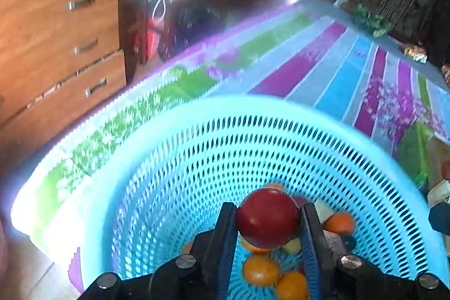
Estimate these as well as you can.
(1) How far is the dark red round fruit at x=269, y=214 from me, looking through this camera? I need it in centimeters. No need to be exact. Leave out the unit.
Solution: 11
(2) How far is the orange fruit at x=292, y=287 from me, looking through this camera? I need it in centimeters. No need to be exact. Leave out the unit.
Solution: 24
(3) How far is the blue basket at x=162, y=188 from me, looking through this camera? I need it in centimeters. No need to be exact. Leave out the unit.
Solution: 26
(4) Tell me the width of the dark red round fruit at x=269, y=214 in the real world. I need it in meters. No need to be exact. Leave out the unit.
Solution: 0.03
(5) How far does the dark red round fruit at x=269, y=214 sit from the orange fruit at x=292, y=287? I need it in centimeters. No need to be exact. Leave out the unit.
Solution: 17
